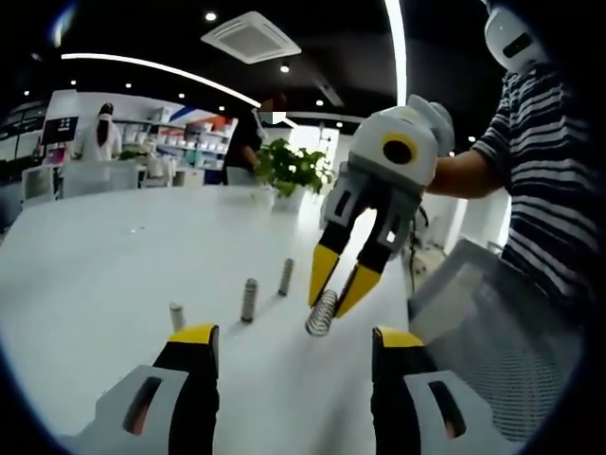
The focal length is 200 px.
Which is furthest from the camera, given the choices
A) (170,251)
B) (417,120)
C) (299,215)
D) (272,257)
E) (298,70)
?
(298,70)

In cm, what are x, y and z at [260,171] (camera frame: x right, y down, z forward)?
(-18.8, -30.5, 91.2)

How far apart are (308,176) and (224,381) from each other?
0.83 meters

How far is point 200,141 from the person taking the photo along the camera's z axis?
11.624ft

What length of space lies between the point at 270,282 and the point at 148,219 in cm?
42.0

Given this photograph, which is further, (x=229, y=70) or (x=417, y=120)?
(x=229, y=70)

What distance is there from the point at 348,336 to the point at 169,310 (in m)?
0.23

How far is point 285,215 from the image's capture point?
814 millimetres

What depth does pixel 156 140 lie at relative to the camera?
3325 mm

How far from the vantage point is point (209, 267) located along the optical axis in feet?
1.03

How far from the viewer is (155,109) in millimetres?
3084

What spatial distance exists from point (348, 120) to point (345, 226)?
520.6 cm

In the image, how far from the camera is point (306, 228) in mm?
691

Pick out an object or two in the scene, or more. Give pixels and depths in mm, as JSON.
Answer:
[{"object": "spring", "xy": [322, 314], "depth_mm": 135}, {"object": "bare pin", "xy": [177, 318], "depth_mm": 139}]

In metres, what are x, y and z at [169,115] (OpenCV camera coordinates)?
(-3.134, -2.882, 3.411)

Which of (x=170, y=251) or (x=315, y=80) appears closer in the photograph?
(x=170, y=251)

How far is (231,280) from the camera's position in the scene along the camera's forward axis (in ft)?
0.98

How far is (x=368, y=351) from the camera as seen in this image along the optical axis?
0.677 ft
